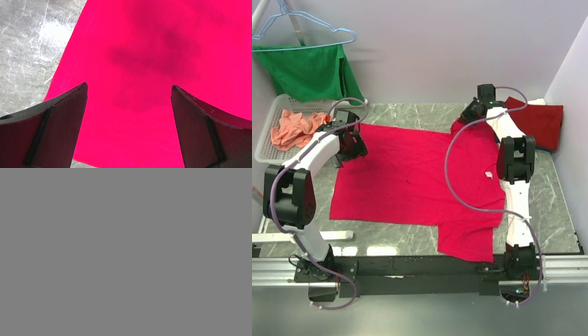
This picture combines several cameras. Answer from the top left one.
the shirt @ (x=170, y=28) sideways correction - Right: 48 millimeters
approach-axis distance from the fingertips to the shirt @ (x=170, y=28) - 87 millimeters
